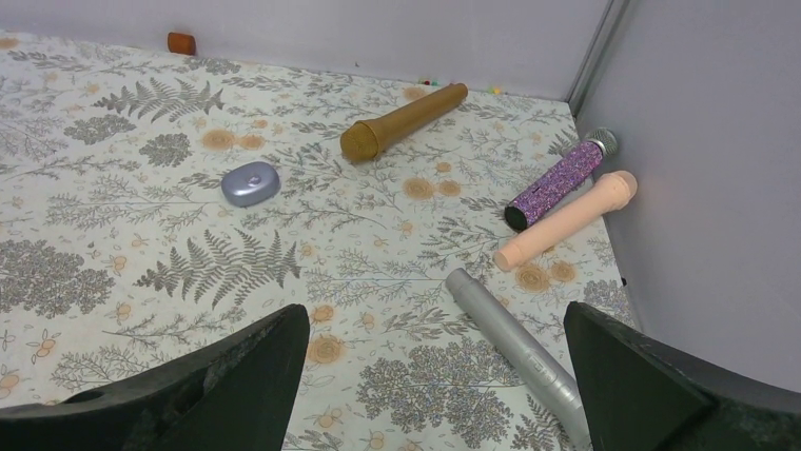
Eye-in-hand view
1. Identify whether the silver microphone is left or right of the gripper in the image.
Right
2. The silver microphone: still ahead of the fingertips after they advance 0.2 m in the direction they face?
No
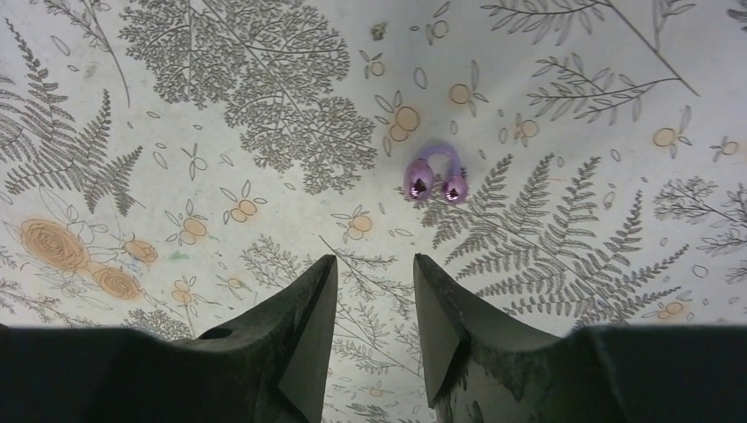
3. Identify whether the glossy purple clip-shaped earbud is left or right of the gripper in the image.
Right
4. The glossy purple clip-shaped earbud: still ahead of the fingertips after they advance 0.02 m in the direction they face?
Yes
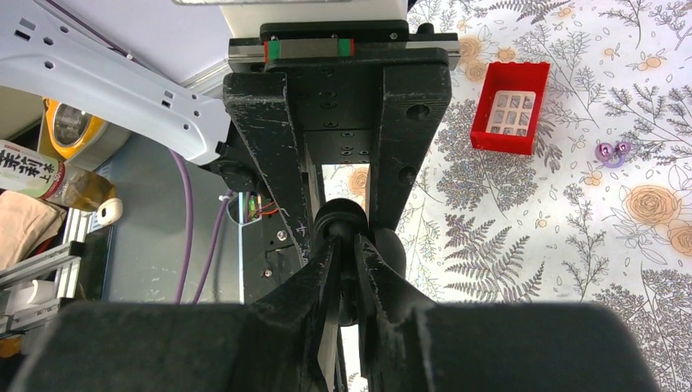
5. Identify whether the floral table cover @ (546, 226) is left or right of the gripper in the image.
Right
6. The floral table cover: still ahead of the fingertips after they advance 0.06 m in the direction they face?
Yes
